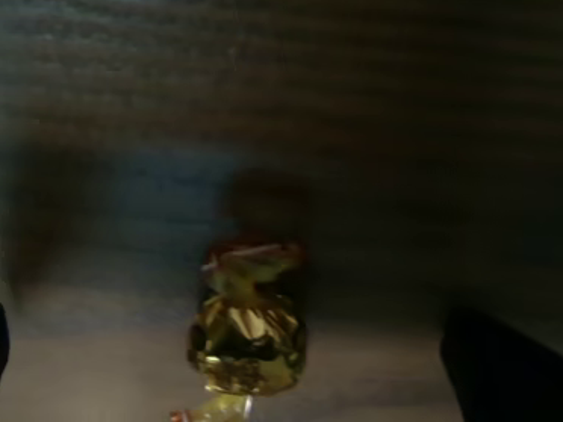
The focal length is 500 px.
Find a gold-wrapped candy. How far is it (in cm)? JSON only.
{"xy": [248, 332], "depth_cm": 8.7}
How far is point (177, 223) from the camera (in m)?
0.090
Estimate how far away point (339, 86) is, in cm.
7.5
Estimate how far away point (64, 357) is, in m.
0.112
